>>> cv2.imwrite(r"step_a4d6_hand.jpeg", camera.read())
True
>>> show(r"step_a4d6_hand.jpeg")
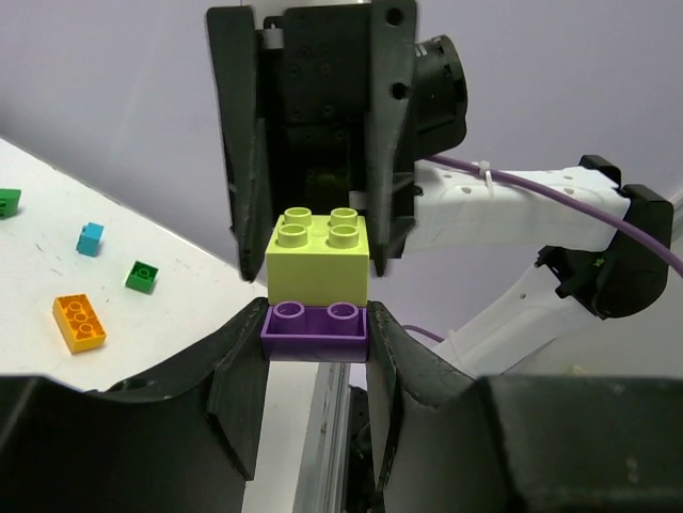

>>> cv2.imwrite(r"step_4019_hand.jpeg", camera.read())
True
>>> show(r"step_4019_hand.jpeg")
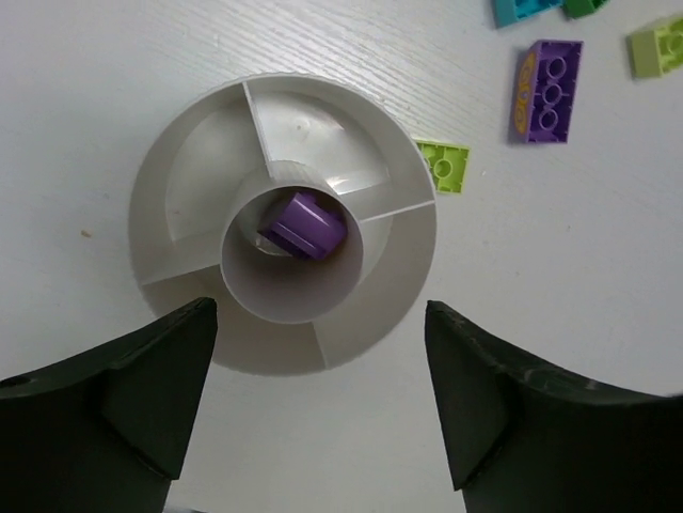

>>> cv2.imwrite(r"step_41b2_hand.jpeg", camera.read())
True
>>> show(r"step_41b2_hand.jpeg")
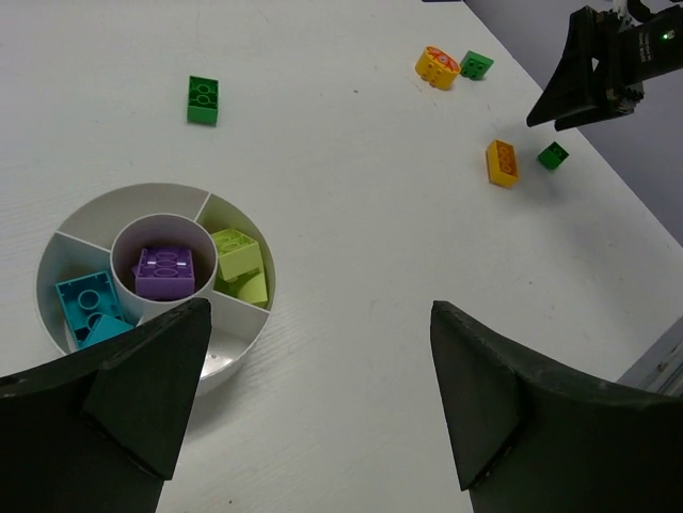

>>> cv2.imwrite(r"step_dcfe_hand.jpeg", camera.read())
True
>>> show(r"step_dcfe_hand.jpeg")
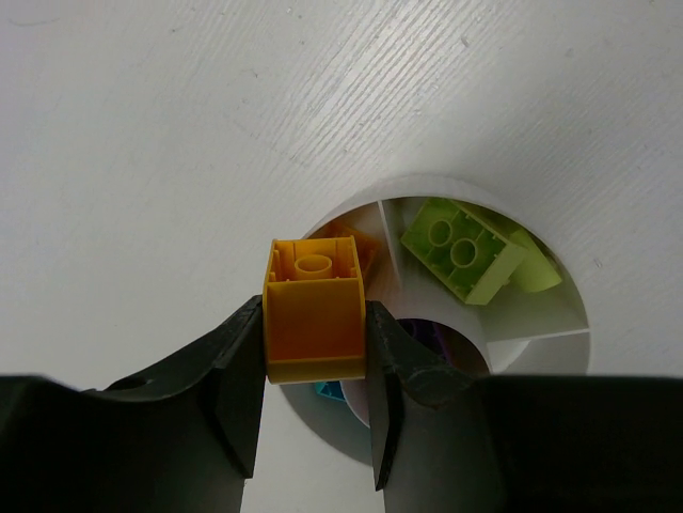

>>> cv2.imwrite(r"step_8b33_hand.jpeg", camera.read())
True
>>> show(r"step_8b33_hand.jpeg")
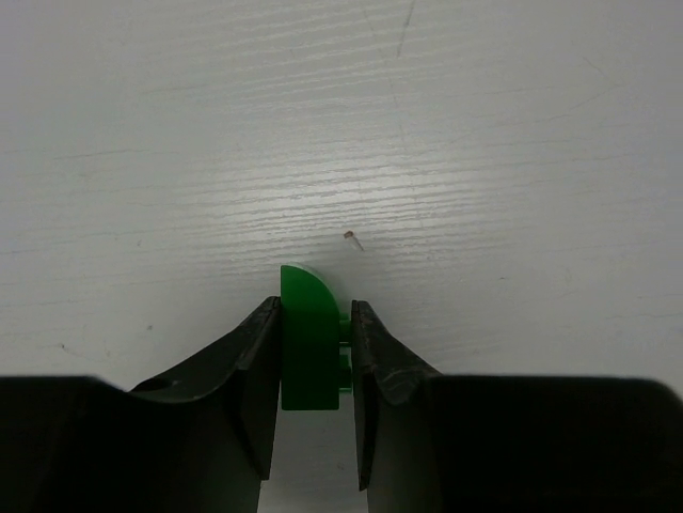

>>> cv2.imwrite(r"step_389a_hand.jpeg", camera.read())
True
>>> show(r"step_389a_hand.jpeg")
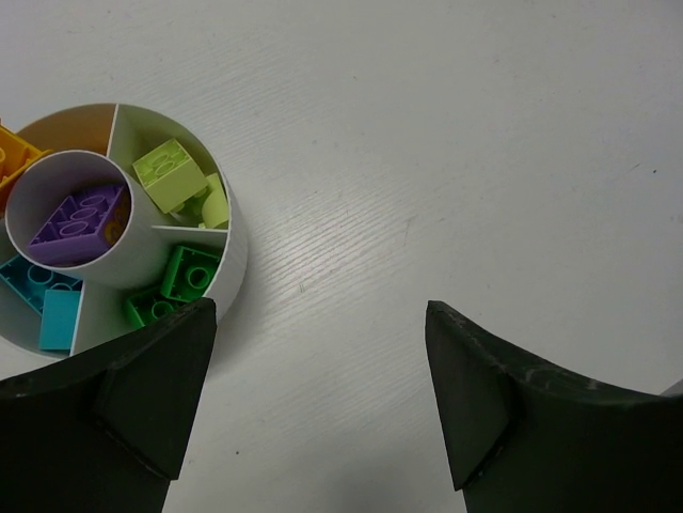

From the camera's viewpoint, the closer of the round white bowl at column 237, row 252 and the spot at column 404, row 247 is the round white bowl at column 237, row 252.
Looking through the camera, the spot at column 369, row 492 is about 287 mm away.
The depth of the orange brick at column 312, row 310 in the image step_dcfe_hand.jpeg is 135 mm.
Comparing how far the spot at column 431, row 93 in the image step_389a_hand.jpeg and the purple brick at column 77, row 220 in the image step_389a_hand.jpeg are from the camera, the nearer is the purple brick at column 77, row 220 in the image step_389a_hand.jpeg.
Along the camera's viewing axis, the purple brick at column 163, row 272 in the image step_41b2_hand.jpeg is 250 mm out.
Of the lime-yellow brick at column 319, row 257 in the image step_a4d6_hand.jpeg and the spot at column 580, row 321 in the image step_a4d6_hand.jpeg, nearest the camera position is the lime-yellow brick at column 319, row 257 in the image step_a4d6_hand.jpeg.
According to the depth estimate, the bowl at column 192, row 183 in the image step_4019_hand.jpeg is 260 mm from the camera.
